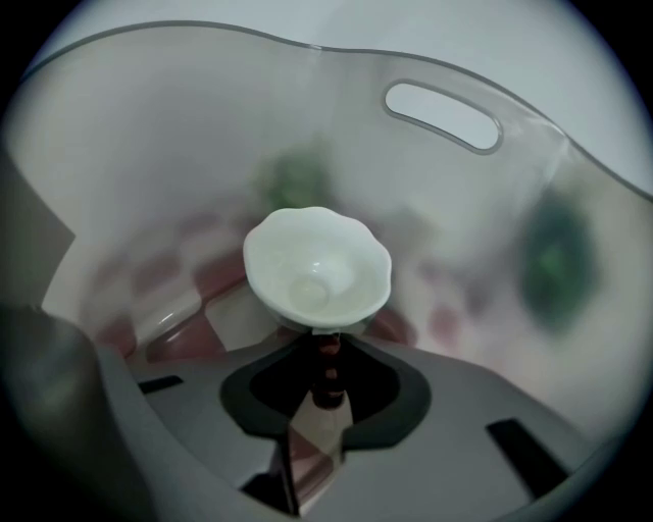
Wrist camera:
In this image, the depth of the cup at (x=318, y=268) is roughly 5.5 inches.
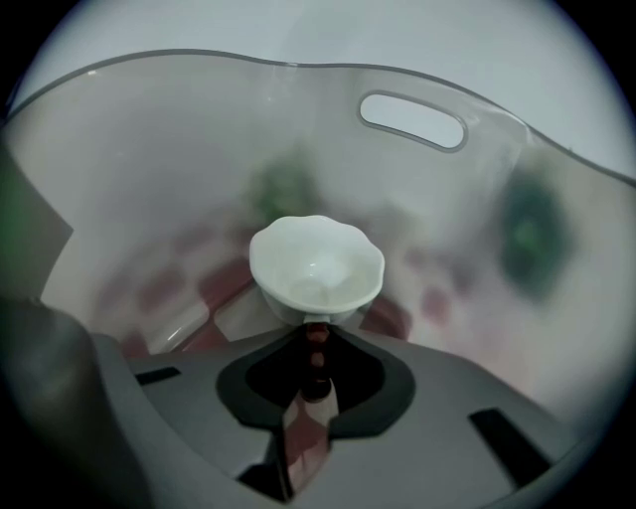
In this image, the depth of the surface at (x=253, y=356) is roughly 2.4 inches.
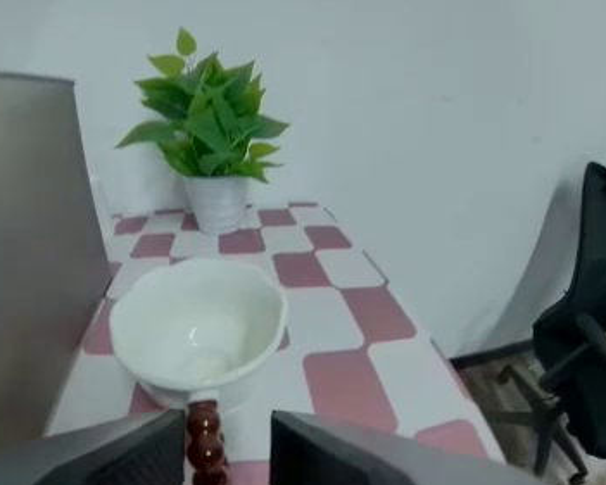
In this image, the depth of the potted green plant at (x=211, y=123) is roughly 12.2 inches.
